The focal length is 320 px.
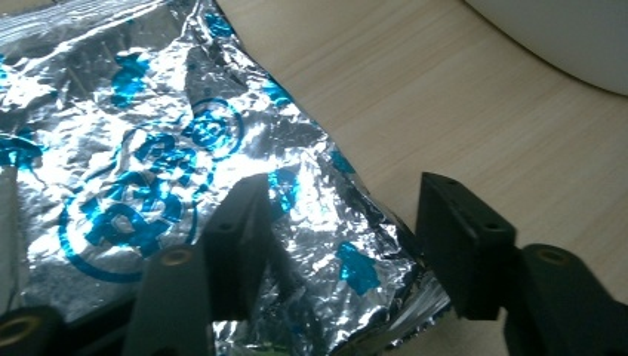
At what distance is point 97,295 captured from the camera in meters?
0.083

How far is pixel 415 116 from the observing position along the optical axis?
130mm

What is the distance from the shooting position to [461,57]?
0.142 metres

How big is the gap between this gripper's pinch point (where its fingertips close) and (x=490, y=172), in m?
0.058

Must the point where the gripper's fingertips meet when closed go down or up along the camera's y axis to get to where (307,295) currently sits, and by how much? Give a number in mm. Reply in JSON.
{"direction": "down", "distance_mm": 22}

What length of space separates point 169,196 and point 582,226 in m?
0.138

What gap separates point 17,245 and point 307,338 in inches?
3.18

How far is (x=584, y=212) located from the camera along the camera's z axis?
114 mm

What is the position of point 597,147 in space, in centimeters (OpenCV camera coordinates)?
(11.1, -1.2, 12.4)

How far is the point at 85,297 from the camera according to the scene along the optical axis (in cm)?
8.2

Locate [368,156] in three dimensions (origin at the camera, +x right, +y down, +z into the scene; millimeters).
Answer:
(21, -8, 123)

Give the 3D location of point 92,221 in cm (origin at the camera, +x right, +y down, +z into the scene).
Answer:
(-6.1, 1.2, 8.8)

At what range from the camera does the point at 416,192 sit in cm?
11.8

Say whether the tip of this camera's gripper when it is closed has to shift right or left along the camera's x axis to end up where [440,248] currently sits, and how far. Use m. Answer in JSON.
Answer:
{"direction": "right", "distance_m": 0.023}

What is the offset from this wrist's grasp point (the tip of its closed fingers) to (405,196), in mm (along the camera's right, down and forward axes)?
(24, -1, 4)

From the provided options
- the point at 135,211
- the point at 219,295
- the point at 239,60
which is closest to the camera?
the point at 219,295

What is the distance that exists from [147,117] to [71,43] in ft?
0.148

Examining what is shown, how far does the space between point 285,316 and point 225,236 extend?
0.029 m

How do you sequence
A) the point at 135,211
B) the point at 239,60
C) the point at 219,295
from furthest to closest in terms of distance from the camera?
the point at 239,60 → the point at 135,211 → the point at 219,295

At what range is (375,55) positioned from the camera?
0.142m

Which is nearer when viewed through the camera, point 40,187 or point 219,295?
point 219,295

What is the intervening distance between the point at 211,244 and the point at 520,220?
0.346ft

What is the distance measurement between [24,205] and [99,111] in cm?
3.3

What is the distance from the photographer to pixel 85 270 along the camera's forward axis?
8.4 cm

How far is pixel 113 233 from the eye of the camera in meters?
0.087

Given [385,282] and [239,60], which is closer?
[385,282]

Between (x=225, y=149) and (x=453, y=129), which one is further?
(x=453, y=129)
